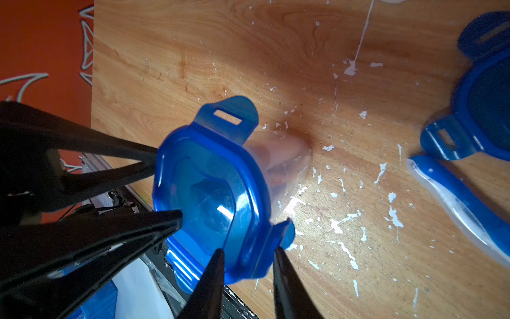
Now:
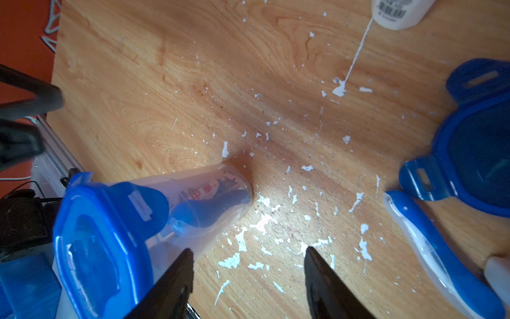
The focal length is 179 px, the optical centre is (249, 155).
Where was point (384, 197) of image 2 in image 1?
[408, 163]
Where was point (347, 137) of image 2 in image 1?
[364, 112]
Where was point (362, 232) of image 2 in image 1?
[391, 201]
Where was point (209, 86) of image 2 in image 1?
[227, 88]
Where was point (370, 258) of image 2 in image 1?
[401, 225]
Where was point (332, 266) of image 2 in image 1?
[364, 238]
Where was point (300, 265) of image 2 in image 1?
[333, 241]
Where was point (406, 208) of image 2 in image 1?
[431, 170]
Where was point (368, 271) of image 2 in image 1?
[401, 238]
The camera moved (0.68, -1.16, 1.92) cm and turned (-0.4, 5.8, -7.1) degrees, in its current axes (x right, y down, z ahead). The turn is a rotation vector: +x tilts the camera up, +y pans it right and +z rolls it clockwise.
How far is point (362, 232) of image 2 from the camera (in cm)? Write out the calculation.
Same point in image 1: (391, 201)
Lens distortion: small, but non-square pixels can throw off triangulation
Estimated depth ≈ 17.0 cm
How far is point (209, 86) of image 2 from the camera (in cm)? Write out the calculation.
Same point in image 1: (227, 88)
Lens distortion: small
With the camera's turn undone = (227, 88) rotated by (0.4, -5.8, 7.1) degrees = (217, 82)
Shift in x = 217 - 209 = 8 px, too small to triangulate
Estimated depth ≈ 23.2 cm
